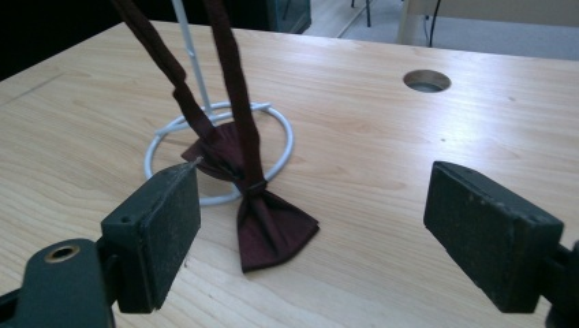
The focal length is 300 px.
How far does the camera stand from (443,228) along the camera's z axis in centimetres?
8.9

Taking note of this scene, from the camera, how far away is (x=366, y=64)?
1.190ft

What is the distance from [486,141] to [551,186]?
57mm

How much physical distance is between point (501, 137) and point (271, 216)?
0.696 ft

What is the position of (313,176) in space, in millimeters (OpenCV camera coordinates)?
(20, 11, 242)

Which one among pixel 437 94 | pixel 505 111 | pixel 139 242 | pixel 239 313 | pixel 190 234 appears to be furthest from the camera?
pixel 437 94

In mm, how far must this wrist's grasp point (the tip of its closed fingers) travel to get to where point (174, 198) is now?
52

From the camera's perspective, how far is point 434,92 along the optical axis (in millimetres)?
313

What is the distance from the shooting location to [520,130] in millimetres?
260

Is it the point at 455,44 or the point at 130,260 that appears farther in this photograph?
the point at 455,44

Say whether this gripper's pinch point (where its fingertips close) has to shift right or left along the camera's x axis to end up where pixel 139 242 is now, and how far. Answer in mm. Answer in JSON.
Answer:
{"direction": "left", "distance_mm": 41}

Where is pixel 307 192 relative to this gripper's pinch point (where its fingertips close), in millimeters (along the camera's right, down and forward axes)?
(6, 16, 119)

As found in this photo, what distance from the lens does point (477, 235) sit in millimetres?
75

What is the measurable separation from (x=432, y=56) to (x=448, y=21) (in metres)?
2.33

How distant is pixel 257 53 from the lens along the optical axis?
0.40 metres

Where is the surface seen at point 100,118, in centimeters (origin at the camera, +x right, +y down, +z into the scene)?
(-20.7, -5.0, 32.4)

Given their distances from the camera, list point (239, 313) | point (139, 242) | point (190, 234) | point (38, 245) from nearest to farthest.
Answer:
point (139, 242), point (190, 234), point (239, 313), point (38, 245)

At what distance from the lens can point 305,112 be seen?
0.30m

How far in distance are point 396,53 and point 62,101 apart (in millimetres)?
421

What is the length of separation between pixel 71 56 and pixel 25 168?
0.896 feet

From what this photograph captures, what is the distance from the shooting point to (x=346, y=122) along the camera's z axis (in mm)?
287

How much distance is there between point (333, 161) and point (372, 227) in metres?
0.07

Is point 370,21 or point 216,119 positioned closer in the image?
point 216,119

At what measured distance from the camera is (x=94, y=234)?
0.700 ft

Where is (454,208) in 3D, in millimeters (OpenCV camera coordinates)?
(47, 13, 84)

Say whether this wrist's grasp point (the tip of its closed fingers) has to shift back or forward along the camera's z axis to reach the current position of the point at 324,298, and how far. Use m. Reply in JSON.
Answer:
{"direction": "forward", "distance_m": 0.062}
